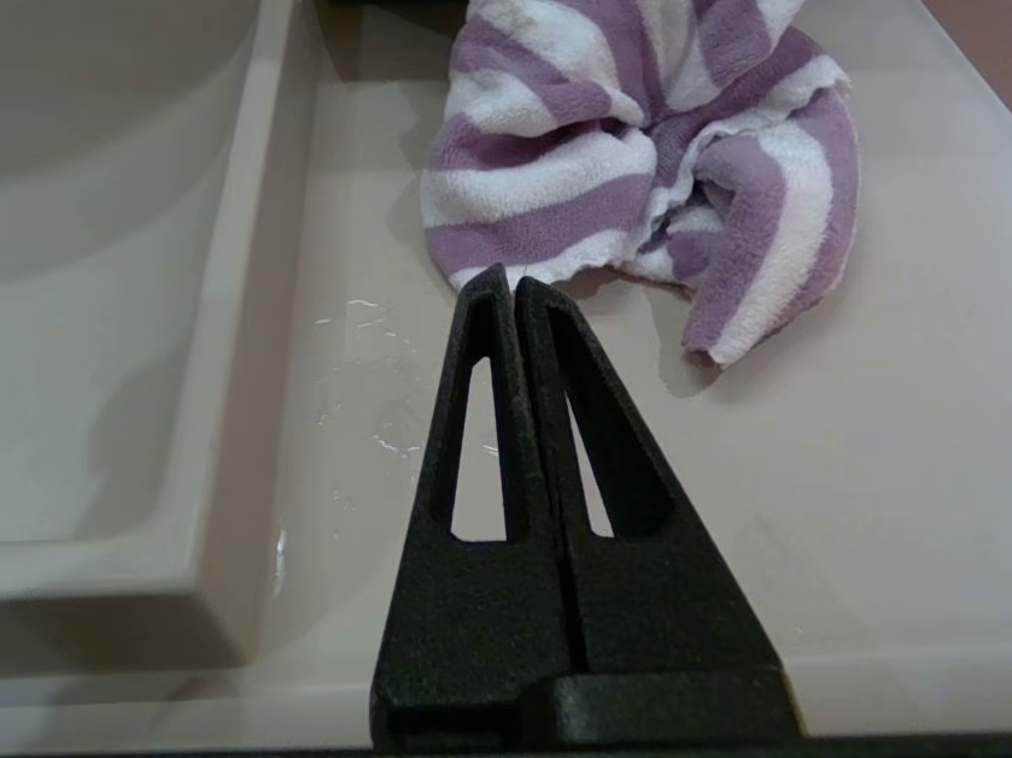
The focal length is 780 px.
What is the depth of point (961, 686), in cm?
22.2
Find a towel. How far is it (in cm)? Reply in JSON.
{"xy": [644, 150], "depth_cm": 31.1}
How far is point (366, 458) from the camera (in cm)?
27.5
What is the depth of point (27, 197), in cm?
42.0
